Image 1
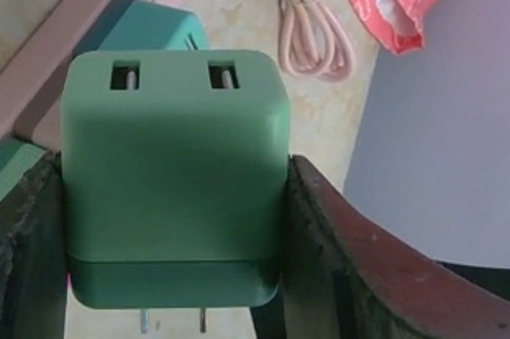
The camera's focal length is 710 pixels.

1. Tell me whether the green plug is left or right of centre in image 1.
Left
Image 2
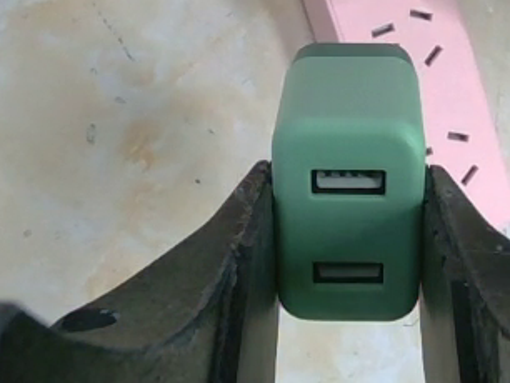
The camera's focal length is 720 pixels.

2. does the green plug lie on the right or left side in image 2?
Right
